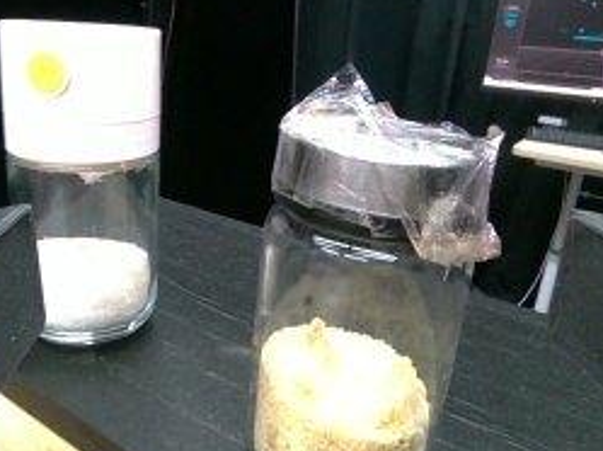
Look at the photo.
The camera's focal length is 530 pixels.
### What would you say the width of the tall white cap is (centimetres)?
Looks like 5.5 centimetres.

